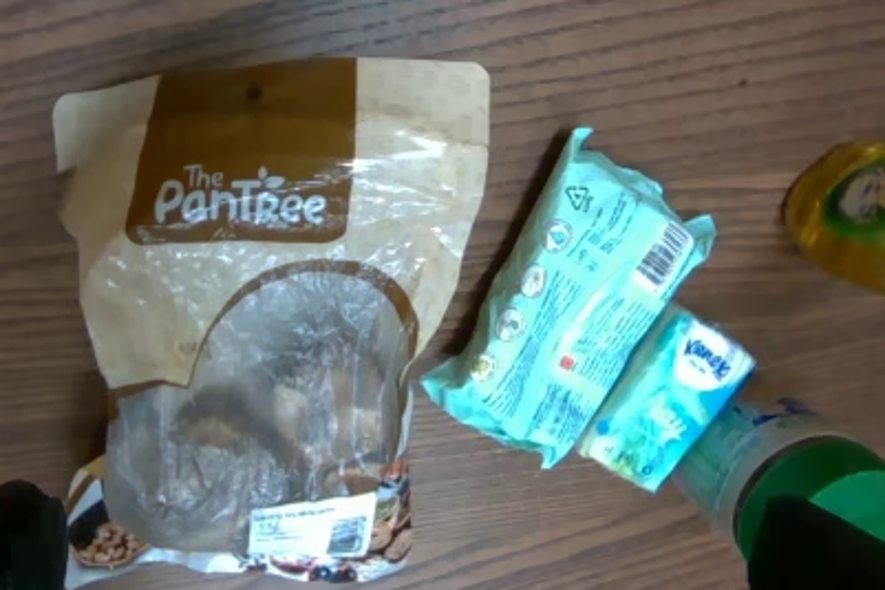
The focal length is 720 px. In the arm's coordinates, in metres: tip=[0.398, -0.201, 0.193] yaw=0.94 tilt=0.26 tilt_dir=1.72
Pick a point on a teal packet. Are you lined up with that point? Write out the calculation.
Teal packet: pixel (608, 250)
Spot straight below the gripper: (313, 247)
Error right in the image ≈ 0.116 m
Error up in the image ≈ -0.009 m
Image right, in the arm's axes = (cos(yaw), sin(yaw)) = (cos(0.94), sin(0.94)) = (0.590, 0.808)
Image up, in the arm's axes = (-sin(yaw), cos(yaw)) = (-0.808, 0.590)
Move = error right * image right + error up * image up = 0.116 * (0.590, 0.808) + (-0.009) * (-0.808, 0.590) = (0.076, 0.088) m
Goal = tip + move = (0.398, -0.201) + (0.076, 0.088) = (0.474, -0.113) m
Distance to move = sqrt(0.076^2 + 0.088^2) = 0.116 m
Lined up (within 0.02 m)? 0.116 >= 0.02, so no
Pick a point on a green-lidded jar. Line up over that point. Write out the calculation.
Green-lidded jar: pixel (769, 454)
Spot straight below the gripper: (313, 247)
Error right in the image ≈ 0.177 m
Error up in the image ≈ -0.086 m
Image right, in the arm's axes = (cos(yaw), sin(yaw)) = (cos(0.94), sin(0.94)) = (0.590, 0.808)
Image up, in the arm's axes = (-sin(yaw), cos(yaw)) = (-0.808, 0.590)
Move = error right * image right + error up * image up = 0.177 * (0.590, 0.808) + (-0.086) * (-0.808, 0.590) = (0.174, 0.092) m
Goal = tip + move = (0.398, -0.201) + (0.174, 0.092) = (0.572, -0.109) m
Distance to move = sqrt(0.174^2 + 0.092^2) = 0.197 m
Lined up to begin with (within 0.02 m)? 0.197 >= 0.02, so no
